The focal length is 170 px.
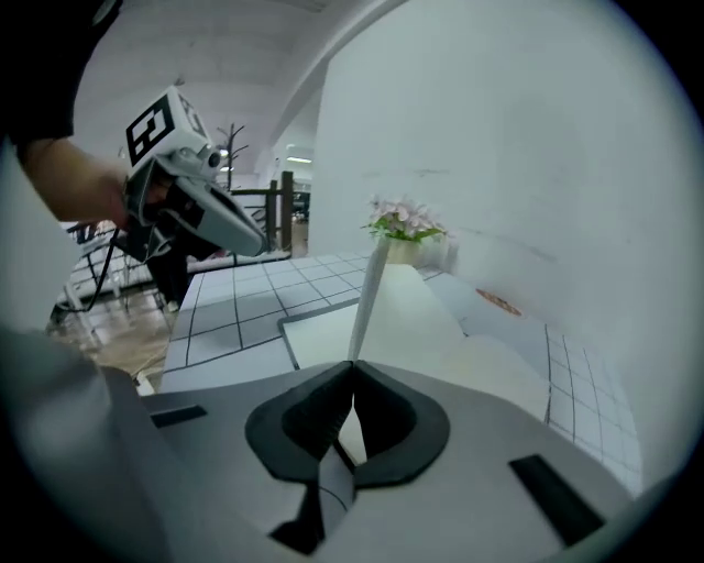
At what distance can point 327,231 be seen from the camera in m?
1.081

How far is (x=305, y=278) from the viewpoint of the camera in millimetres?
342

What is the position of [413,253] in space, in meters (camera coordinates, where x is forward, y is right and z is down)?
(0.434, 0.162, -0.071)

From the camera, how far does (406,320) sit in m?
0.247

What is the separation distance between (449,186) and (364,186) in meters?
0.416

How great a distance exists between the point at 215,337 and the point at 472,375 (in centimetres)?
32.0

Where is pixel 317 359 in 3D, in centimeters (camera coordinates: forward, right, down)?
(17.3, -4.0, 8.9)

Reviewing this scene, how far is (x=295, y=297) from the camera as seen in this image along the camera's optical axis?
27.6cm

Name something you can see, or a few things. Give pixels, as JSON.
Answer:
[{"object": "page", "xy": [370, 304]}]

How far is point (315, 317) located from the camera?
236mm

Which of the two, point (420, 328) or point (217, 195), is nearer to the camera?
point (217, 195)

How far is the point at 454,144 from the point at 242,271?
2.215 feet

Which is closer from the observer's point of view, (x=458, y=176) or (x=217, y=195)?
(x=217, y=195)

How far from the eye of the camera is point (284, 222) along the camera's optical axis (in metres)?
2.366

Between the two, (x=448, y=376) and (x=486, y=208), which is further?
(x=486, y=208)

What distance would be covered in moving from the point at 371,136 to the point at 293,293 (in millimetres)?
787

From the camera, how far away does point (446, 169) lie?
413mm

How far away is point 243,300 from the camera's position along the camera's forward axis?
24.7cm
